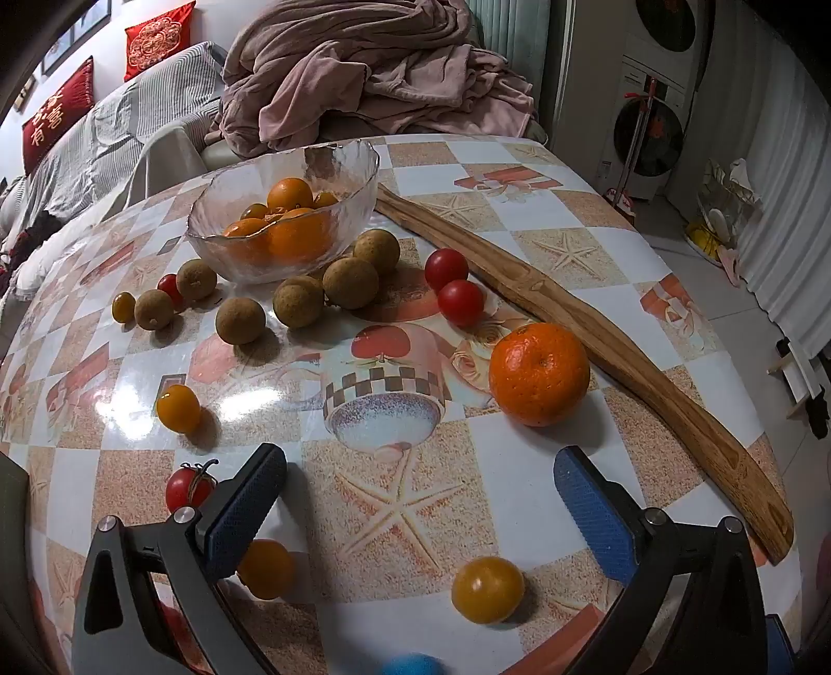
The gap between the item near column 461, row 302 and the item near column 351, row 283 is 29 millimeters.
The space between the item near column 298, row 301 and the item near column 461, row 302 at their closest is 52 millimeters.
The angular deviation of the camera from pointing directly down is 38 deg.
